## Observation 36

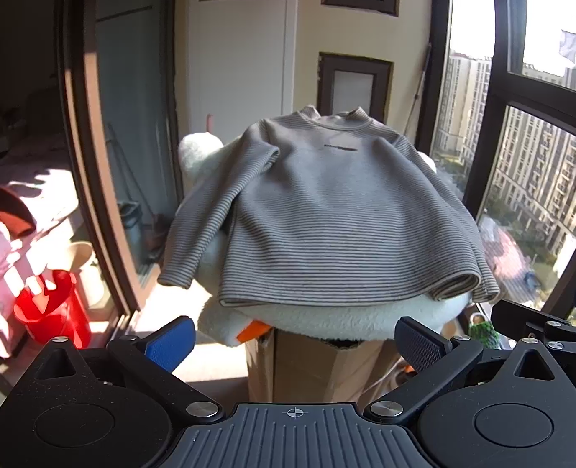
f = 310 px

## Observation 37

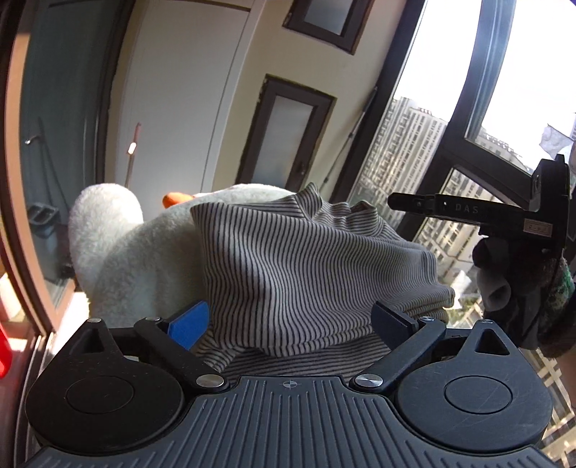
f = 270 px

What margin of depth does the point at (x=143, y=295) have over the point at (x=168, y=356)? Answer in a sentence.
The gap is 5.1 inches.

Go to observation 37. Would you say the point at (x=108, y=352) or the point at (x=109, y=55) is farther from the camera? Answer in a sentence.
The point at (x=109, y=55) is the farther one.

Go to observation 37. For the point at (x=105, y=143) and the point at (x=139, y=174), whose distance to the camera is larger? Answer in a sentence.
The point at (x=139, y=174) is the farther one.

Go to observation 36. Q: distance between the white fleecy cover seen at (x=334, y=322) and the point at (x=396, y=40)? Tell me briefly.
Roughly 71.6 inches.

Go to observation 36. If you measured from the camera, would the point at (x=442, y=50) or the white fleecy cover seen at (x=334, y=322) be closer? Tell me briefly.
The white fleecy cover seen at (x=334, y=322), it seems.

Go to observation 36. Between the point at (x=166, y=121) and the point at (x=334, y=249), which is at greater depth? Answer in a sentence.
My answer is the point at (x=166, y=121).

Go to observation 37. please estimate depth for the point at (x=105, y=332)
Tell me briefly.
Estimated at 3.0 inches.

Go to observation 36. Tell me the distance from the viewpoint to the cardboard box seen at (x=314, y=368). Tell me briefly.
Around 14.0 inches.

